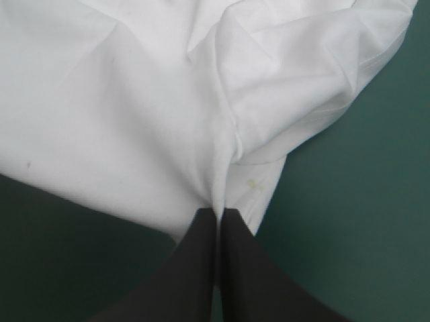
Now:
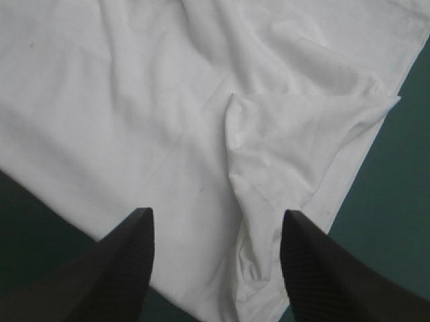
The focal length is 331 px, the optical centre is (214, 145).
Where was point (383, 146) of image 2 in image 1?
[274, 240]
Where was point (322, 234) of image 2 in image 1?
on the gripper
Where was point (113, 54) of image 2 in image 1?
out of view
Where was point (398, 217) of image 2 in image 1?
out of view
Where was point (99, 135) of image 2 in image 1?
out of view
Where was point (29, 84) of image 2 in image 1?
out of view
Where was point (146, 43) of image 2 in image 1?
out of view
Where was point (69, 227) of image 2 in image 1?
out of view
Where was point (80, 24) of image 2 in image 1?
out of view
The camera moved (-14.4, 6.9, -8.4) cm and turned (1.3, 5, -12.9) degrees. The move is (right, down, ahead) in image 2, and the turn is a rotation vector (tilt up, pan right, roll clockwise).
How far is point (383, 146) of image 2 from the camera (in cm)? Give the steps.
Match in image 1: (274, 240)
Lens distortion: small
Corrected for the turn = (274, 240) rotated by (-1.3, -5, 12.9) degrees = (222, 255)
Disparity in x = 222 - 383 = -161 px
Pixels from centre = 222 - 214 = 8 px
Depth = (focal length * move right - pixels from centre * move ahead) / disparity = (331 * (-14.4) - 8 * (-8.4)) / (-161) = (-4766.4 - (-67.2)) / (-161) = -4699.2 / (-161) = 29.2 cm
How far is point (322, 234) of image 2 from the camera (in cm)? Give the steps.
Match in image 1: it moves with the camera, so can't triangulate
Estimated depth ~ 10.0 cm
